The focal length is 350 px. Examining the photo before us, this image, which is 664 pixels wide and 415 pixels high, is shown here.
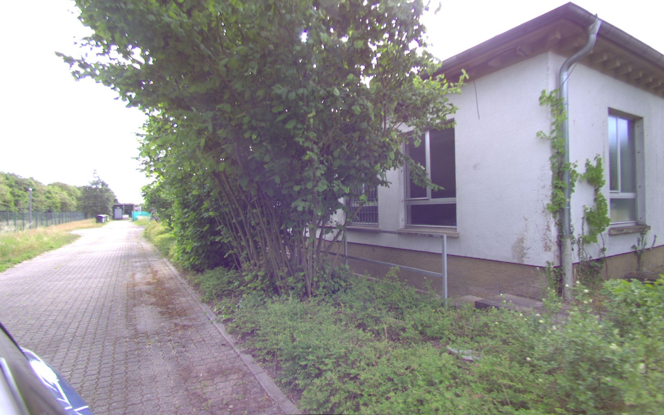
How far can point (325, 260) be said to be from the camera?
1154cm

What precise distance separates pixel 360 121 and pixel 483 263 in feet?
12.2

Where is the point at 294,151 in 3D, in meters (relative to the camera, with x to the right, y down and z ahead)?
(-0.41, -0.67, 4.34)

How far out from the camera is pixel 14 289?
7.13 m

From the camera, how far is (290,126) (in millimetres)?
4007

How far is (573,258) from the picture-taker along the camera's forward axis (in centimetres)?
526

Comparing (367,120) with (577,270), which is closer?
(367,120)

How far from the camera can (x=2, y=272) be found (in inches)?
394

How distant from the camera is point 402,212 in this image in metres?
8.29

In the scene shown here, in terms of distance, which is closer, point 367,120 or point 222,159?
point 222,159

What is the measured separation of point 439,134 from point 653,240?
16.2 ft

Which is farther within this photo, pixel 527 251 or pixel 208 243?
pixel 208 243

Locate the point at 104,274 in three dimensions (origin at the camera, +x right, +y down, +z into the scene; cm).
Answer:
(-578, 171, 898)

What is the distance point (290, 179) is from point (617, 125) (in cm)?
672

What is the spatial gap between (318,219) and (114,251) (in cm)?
1436

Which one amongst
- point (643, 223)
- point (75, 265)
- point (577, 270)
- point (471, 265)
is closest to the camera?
point (577, 270)

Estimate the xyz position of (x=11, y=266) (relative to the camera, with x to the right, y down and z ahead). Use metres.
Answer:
(-10.15, 1.88, 11.12)

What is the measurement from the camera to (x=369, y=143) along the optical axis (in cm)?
448

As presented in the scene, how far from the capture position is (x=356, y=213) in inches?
183

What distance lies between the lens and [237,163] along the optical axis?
423 cm

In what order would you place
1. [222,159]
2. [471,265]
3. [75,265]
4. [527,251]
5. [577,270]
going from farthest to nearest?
[75,265] > [471,265] > [527,251] > [577,270] > [222,159]

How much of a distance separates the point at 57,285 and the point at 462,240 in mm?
8634

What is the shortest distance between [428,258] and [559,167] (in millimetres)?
3110
